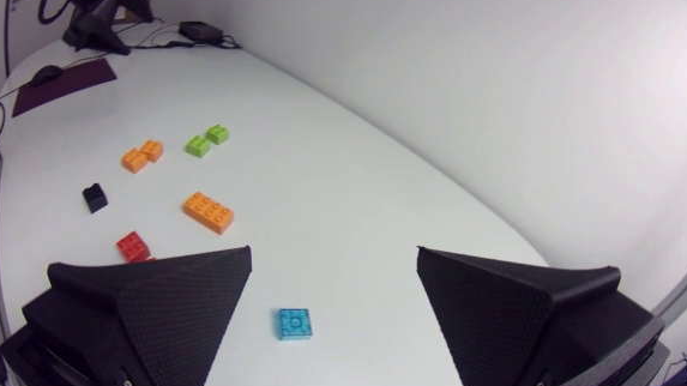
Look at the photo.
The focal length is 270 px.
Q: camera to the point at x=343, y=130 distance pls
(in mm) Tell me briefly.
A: Looking through the camera, the point at x=343, y=130 is about 655 millimetres away.
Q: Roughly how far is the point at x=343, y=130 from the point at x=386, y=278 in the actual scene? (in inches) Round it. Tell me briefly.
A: Measured point to point, the point at x=343, y=130 and the point at x=386, y=278 are 16 inches apart.
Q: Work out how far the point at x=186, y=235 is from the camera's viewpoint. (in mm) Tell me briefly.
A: Looking through the camera, the point at x=186, y=235 is about 300 millimetres away.
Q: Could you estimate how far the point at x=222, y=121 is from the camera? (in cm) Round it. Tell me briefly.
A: The camera sees the point at x=222, y=121 at a depth of 51 centimetres.
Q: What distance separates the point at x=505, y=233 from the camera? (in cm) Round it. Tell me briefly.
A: From the viewpoint of this photo, the point at x=505, y=233 is 57 centimetres away.
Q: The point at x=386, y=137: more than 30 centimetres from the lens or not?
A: yep
